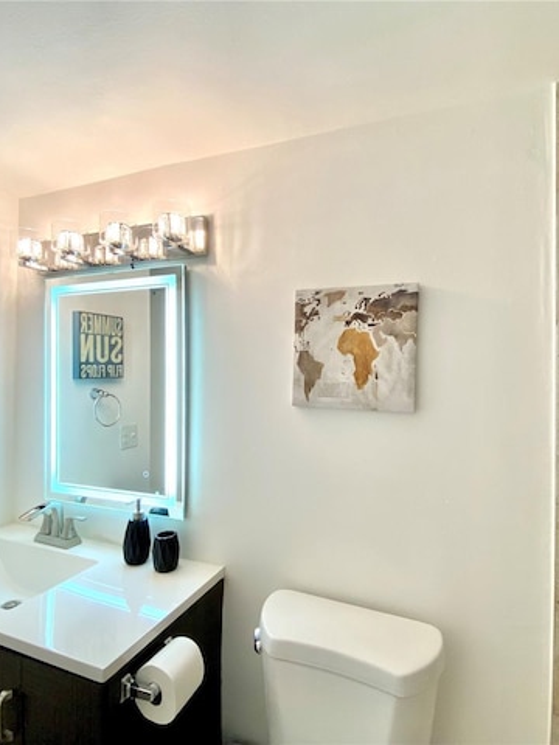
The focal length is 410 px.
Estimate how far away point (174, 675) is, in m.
1.01
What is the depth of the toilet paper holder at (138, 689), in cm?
101.3
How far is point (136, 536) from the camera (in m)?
1.46
